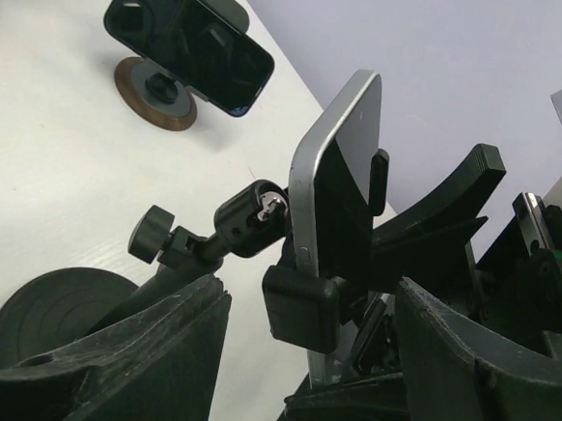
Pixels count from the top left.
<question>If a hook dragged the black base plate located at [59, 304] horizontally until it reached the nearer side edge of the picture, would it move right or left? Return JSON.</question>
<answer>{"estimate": "left"}</answer>
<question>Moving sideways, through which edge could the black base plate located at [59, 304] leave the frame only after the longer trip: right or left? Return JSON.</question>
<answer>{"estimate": "right"}</answer>
